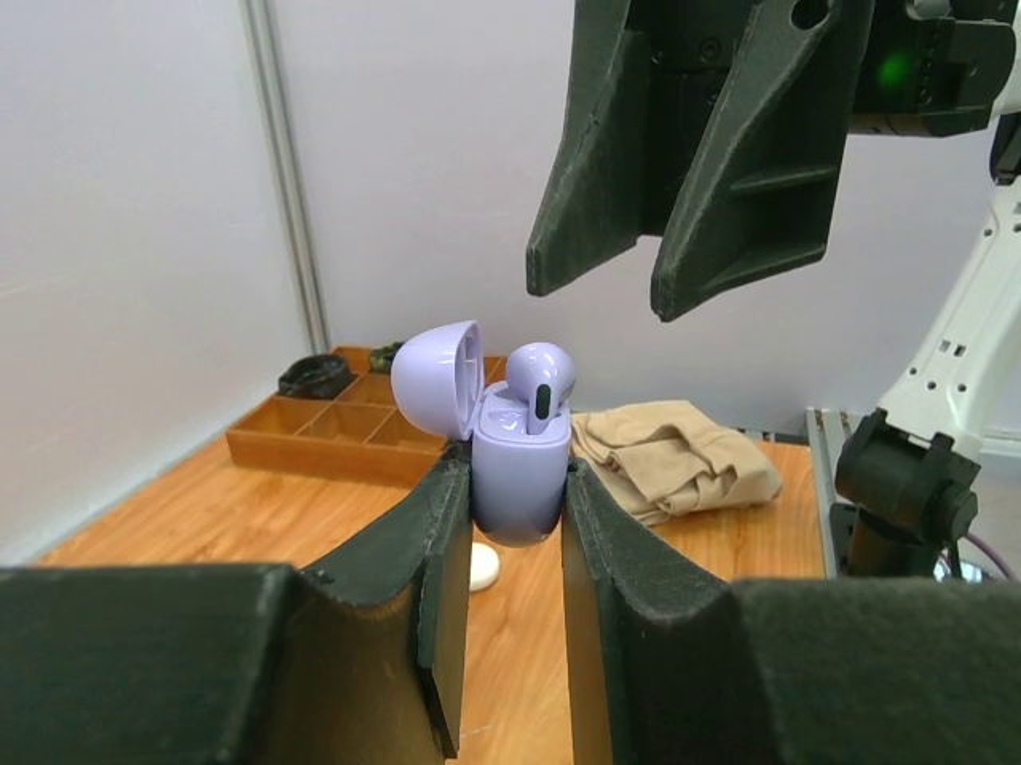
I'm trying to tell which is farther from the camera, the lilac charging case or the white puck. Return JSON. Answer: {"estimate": "white puck"}
